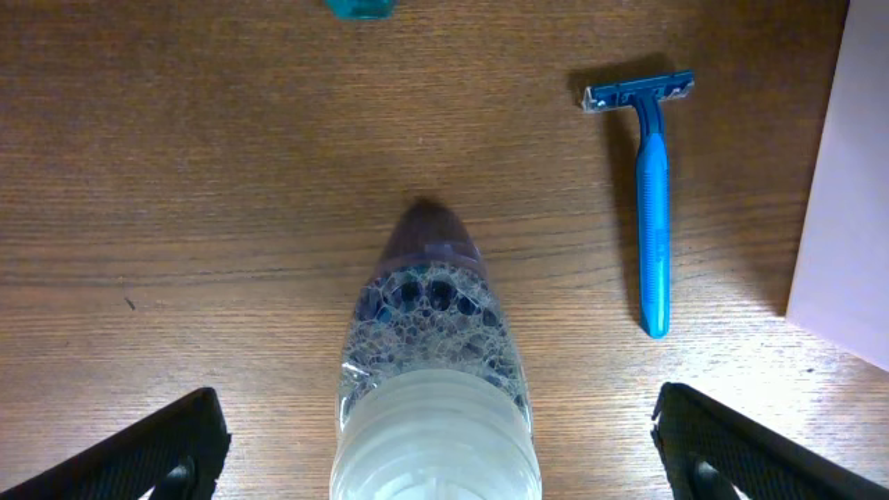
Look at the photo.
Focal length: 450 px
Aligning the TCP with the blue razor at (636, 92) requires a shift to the right.
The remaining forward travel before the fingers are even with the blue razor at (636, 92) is 11.9cm.
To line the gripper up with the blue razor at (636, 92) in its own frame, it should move 7.7cm to the right and 5.0cm up.
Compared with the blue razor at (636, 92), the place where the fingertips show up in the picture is lower.
